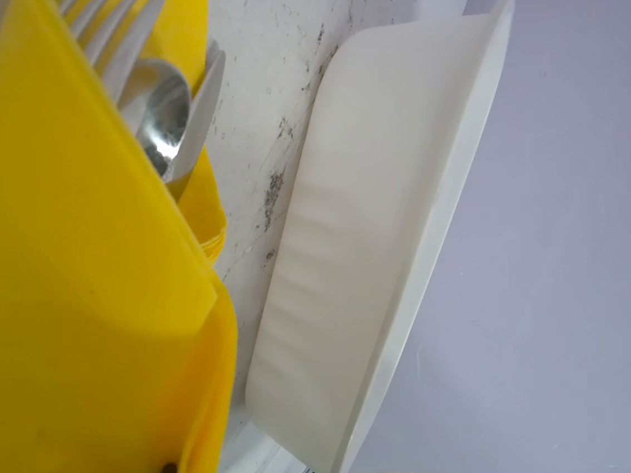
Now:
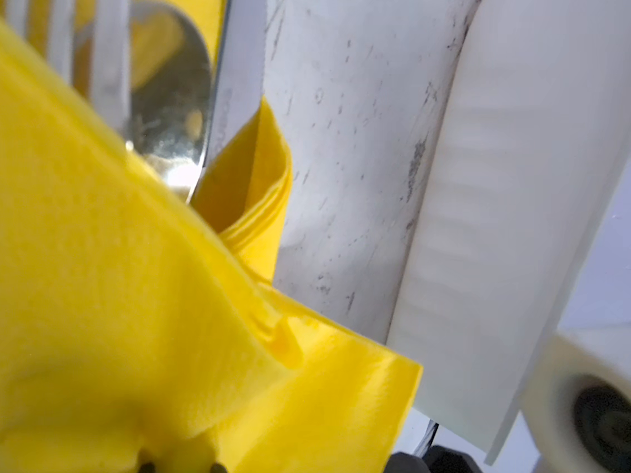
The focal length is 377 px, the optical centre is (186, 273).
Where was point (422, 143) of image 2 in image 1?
[279, 176]
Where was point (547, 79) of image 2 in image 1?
[377, 130]
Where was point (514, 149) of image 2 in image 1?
[352, 190]
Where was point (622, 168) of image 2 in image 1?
[429, 216]
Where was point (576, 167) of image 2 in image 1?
[396, 212]
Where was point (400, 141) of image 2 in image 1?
[252, 167]
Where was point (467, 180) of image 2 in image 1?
[317, 216]
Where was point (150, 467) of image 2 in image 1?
moved
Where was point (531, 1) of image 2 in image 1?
[368, 61]
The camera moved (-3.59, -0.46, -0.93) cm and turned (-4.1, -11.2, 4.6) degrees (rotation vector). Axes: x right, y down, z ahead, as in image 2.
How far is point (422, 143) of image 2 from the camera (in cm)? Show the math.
Same point in image 1: (279, 176)
Lens distortion: small, but non-square pixels can throw off triangulation
Depth by eye ≈ 17.7 cm
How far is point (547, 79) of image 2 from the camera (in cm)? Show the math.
Same point in image 1: (377, 130)
Lens distortion: small, but non-square pixels can throw off triangulation
Depth by eye ≈ 14.7 cm
